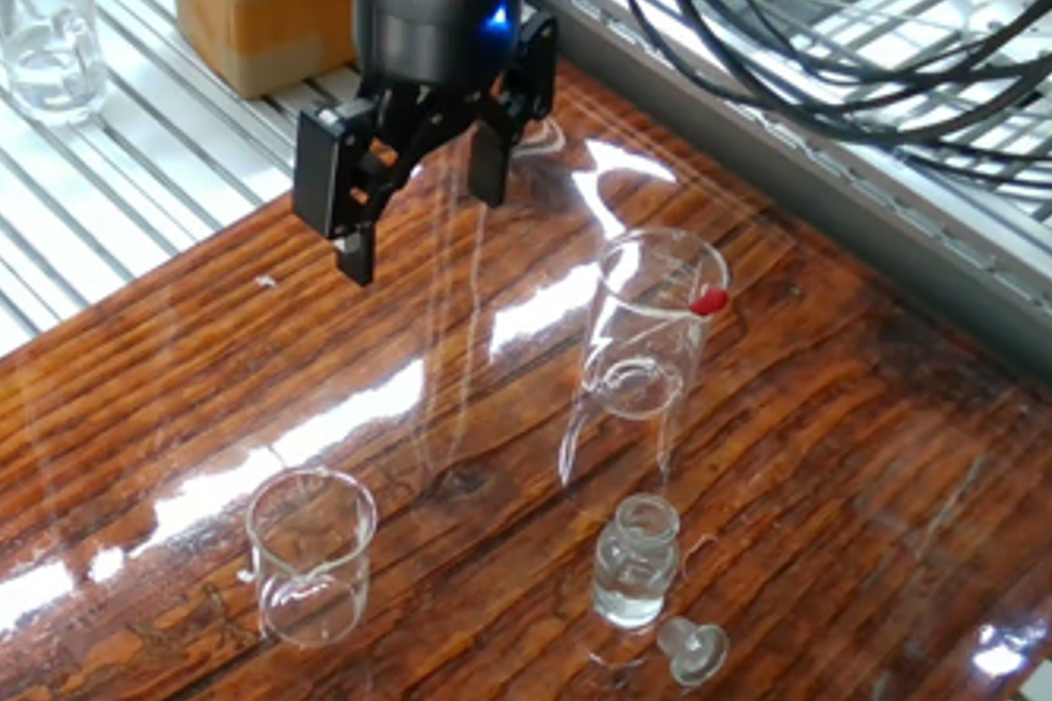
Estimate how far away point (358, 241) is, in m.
0.701
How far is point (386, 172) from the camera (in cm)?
67.0
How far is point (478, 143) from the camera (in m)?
0.741
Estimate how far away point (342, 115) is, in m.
0.639
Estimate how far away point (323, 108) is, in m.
0.639
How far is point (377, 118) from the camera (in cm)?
65.0
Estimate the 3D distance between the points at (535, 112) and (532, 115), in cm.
0.4
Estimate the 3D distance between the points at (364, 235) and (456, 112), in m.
0.071
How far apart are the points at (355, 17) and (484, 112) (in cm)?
8.2
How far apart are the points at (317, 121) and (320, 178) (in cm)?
2.6
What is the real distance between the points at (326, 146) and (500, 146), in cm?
12.5
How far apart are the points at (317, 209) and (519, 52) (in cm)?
12.7
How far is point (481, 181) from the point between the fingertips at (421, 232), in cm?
4.4
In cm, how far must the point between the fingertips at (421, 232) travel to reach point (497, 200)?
4.4
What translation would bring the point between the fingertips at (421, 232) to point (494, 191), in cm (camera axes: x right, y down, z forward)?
3.7, -2.2, 0.7
